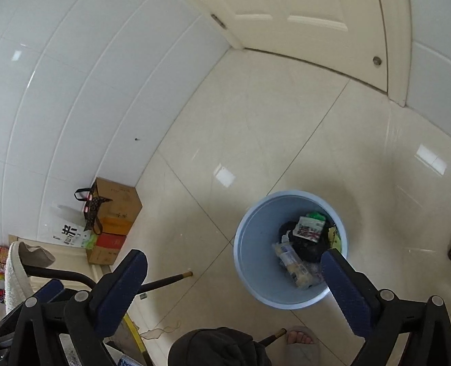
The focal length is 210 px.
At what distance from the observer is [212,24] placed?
0.90 metres

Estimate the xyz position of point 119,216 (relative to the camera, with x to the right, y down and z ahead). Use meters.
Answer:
(-0.610, 0.190, 1.086)

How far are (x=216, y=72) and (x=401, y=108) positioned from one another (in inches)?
37.59

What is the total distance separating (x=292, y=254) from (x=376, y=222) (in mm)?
282

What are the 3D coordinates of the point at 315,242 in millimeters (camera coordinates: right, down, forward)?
(223, 148, 475)

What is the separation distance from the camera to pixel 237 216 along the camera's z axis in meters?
0.79

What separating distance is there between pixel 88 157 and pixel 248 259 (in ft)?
3.30

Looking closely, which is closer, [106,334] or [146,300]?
[106,334]

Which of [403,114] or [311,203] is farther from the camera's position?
[403,114]

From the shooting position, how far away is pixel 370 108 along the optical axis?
1.875 ft

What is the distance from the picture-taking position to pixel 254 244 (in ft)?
1.63

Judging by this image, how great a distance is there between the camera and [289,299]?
37.6cm

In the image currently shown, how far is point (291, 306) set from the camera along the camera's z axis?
13.34 inches

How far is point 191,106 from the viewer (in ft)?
3.68

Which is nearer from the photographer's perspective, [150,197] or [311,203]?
[311,203]

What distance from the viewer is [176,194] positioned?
1.02m

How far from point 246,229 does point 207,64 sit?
1.03 m

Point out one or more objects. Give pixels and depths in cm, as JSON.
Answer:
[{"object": "red-and-white packet", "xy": [310, 232], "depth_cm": 48.4}]
